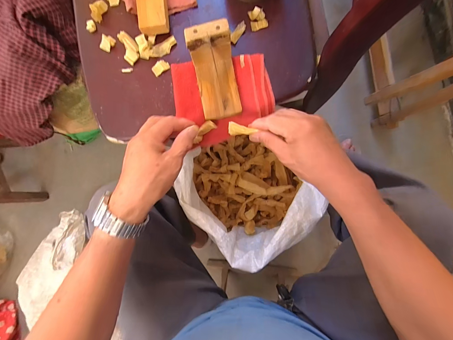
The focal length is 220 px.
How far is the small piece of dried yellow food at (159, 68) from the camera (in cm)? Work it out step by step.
Opposite edges: (152, 72), (167, 62)
Real size ≈ 3.1 cm
Size in pixels = √((167 − 152)² + (72 − 62)²) = 18 px
Depth = focal length × real size ÷ size in pixels = 220 × 3.1 ÷ 18 = 37.9 cm
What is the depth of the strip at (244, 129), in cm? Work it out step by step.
Opposite edges: (228, 122), (257, 131)
Real size ≈ 4.2 cm
Size in pixels = √((257 − 228)² + (131 − 122)²) = 30 px
Depth = focal length × real size ÷ size in pixels = 220 × 4.2 ÷ 30 = 30.8 cm
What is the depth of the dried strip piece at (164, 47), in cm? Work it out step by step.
Opposite edges: (149, 56), (176, 41)
Real size ≈ 5.3 cm
Size in pixels = √((176 − 149)² + (56 − 41)²) = 31 px
Depth = focal length × real size ÷ size in pixels = 220 × 5.3 ÷ 31 = 37.6 cm
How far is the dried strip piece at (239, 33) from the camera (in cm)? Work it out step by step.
Opposite edges: (244, 22), (230, 41)
Real size ≈ 3.9 cm
Size in pixels = √((244 − 230)² + (41 − 22)²) = 24 px
Depth = focal length × real size ÷ size in pixels = 220 × 3.9 ÷ 24 = 35.8 cm
